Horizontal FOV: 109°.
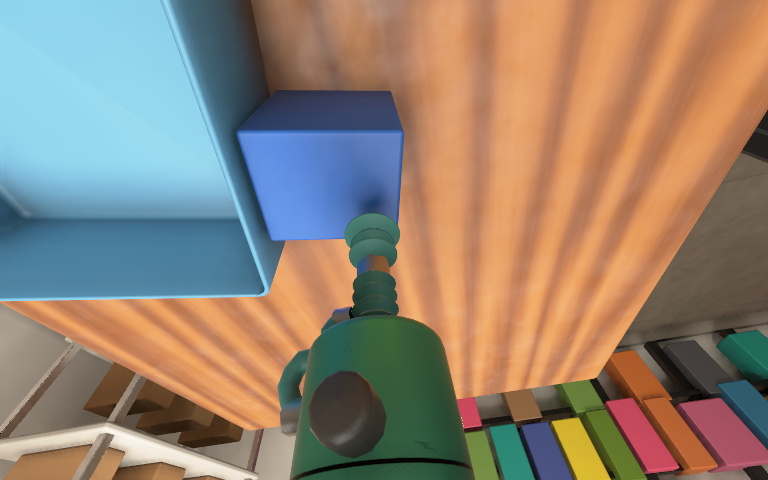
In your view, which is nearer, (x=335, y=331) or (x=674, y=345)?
(x=335, y=331)

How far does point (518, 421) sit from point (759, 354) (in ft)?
5.075

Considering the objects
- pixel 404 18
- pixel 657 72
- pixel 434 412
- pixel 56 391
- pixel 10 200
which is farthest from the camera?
pixel 56 391

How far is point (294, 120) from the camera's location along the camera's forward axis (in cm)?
12.4

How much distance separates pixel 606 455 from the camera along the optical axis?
1.575 m

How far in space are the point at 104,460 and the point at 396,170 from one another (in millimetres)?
1352

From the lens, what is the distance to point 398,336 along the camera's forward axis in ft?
0.219

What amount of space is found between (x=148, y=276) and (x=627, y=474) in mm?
2300

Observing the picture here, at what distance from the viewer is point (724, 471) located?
152.8 cm

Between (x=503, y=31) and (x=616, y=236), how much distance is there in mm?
219

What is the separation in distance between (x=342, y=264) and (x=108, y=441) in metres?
1.091

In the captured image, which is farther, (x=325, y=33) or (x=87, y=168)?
(x=87, y=168)

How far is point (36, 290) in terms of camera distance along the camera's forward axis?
0.523 feet

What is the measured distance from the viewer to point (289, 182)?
129 millimetres

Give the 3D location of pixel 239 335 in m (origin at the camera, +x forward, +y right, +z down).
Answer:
(0.334, -0.174, 0.115)

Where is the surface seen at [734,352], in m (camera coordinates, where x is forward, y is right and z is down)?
(1.834, 2.313, 0.742)

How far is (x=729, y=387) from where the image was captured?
1638mm

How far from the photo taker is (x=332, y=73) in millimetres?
162

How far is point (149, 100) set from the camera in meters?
0.163

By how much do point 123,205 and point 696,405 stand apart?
8.675 ft

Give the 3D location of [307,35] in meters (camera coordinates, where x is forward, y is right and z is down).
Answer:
(0.150, -0.041, -0.110)

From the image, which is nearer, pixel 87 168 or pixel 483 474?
pixel 87 168

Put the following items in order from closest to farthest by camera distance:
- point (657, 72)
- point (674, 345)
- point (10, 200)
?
point (657, 72), point (10, 200), point (674, 345)
